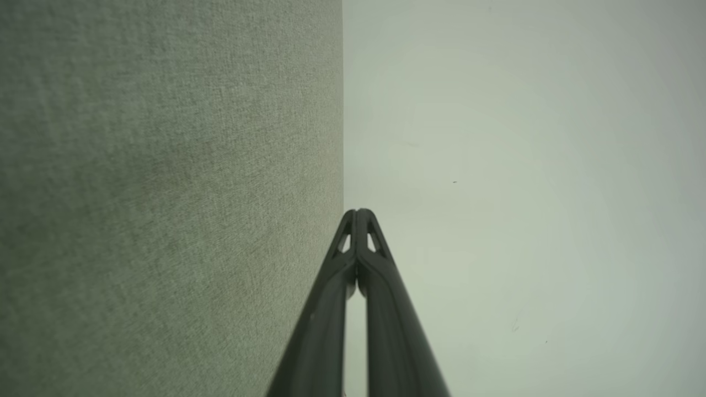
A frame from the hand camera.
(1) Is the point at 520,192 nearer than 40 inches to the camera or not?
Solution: yes
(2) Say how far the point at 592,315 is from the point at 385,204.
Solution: 21.1 inches
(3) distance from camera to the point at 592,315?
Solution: 22.8 inches
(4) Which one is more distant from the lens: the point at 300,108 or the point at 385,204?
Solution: the point at 385,204
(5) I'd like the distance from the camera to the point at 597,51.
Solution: 16.4 inches
